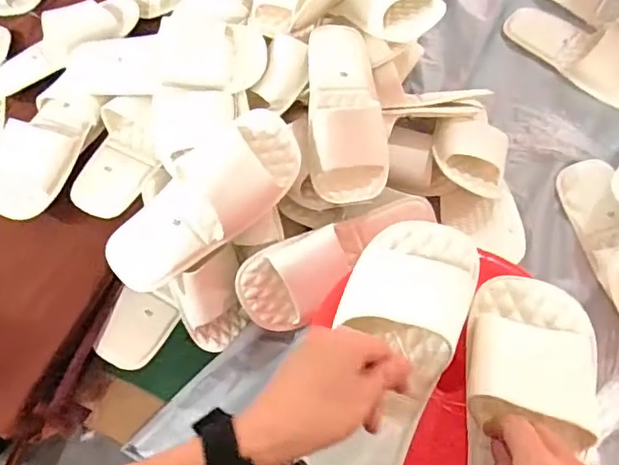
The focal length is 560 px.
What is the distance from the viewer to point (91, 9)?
79.3cm

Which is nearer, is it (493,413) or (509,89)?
(493,413)

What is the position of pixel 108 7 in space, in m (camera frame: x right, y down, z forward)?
(-0.292, -0.327, 0.819)

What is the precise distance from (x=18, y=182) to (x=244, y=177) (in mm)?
285

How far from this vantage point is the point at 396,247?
1.705ft

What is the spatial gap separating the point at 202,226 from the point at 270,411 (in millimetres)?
356

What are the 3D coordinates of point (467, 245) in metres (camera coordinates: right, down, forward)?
(0.144, 0.012, 0.514)

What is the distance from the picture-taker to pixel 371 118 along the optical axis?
0.704 metres

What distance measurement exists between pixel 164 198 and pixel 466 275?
14.15 inches

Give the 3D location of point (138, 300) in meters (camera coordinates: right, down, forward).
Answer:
(-0.225, 0.089, 0.738)

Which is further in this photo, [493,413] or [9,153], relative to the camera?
[9,153]

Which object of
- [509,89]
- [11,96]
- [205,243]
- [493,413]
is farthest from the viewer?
[509,89]

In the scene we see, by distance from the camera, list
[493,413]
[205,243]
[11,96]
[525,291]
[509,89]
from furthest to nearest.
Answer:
[509,89] > [11,96] > [205,243] > [525,291] > [493,413]

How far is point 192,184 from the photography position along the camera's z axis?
2.146 ft

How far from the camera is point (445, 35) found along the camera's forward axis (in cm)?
94.4

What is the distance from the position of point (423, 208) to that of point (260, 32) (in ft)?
1.035

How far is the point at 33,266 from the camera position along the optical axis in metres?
0.708

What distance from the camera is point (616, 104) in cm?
87.8

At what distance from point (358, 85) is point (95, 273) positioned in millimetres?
405

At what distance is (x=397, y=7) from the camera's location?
0.738 meters

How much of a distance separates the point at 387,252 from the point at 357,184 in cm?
20.1

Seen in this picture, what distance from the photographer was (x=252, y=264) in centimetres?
69.4

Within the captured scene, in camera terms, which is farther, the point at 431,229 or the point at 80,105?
the point at 80,105
